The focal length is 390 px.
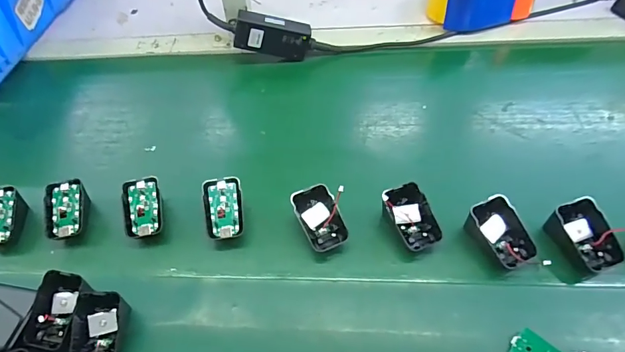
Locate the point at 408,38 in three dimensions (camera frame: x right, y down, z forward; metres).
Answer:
(0.154, -0.223, 0.664)

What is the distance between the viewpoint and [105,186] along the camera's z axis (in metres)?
0.50

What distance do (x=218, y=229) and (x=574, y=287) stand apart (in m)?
0.36

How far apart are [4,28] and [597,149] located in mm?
896

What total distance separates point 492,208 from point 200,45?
1.714ft

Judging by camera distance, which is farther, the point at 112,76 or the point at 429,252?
the point at 112,76

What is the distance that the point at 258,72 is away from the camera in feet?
2.21

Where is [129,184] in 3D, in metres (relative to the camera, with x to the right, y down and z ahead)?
(-0.216, 0.011, 0.443)

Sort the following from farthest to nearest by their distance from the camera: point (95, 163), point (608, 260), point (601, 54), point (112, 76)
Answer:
1. point (601, 54)
2. point (112, 76)
3. point (95, 163)
4. point (608, 260)

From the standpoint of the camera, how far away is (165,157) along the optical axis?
53.0 centimetres

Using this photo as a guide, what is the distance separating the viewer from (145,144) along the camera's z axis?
0.54 m

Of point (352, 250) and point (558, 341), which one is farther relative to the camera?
point (352, 250)

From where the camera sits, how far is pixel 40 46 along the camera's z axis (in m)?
0.68

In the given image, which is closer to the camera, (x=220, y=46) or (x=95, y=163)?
(x=95, y=163)

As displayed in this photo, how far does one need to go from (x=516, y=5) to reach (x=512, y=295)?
47.8 cm

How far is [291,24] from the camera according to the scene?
61.0 centimetres

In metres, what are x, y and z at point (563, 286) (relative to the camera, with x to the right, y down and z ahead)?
(0.241, 0.107, 0.404)

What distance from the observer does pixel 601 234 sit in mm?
422

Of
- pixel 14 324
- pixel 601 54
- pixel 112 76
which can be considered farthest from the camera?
pixel 601 54

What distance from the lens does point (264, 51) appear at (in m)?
0.62

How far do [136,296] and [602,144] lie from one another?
0.58 m

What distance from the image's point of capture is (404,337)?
37.1 cm

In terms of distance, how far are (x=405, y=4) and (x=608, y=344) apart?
0.59 m
